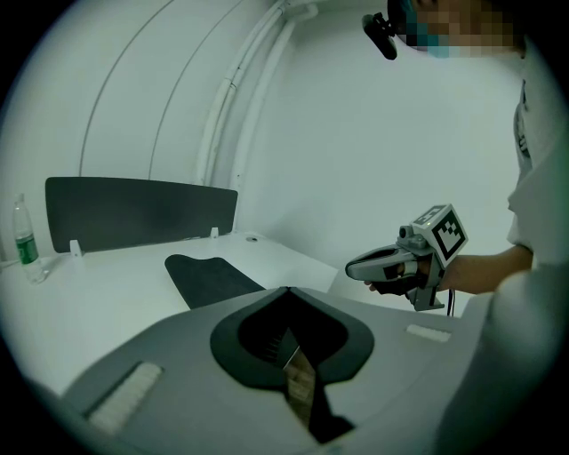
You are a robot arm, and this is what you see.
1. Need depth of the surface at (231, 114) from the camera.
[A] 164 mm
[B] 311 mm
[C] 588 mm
C
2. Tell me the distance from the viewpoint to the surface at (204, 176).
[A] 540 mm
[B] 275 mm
A
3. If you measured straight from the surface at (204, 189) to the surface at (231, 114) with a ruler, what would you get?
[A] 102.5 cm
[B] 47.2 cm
B
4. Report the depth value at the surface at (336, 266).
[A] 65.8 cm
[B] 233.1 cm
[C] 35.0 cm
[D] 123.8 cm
A
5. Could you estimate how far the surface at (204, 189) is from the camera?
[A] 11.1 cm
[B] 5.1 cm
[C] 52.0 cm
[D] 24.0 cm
C
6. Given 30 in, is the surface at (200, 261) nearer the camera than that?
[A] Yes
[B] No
A
